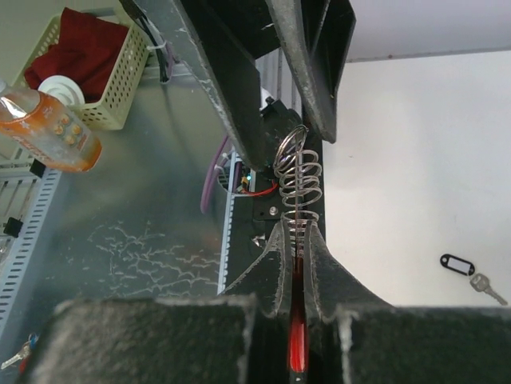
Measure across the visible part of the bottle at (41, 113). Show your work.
Physical size: about 9.4 cm
Edges: (19, 144), (54, 97)
Apparent size = sqrt((54 - 19)^2 + (144 - 97)^2) = 59 px
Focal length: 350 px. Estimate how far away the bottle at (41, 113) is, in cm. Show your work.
Distance from the camera = focal length * physical size / apparent size = 350 * 9.4 / 59 = 55.8 cm
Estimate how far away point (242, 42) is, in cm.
18.7
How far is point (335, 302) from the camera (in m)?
0.072
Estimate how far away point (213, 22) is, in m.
0.161
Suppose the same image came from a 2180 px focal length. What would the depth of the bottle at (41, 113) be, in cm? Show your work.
Distance from the camera = focal length * physical size / apparent size = 2180 * 9.4 / 59 = 347.3 cm
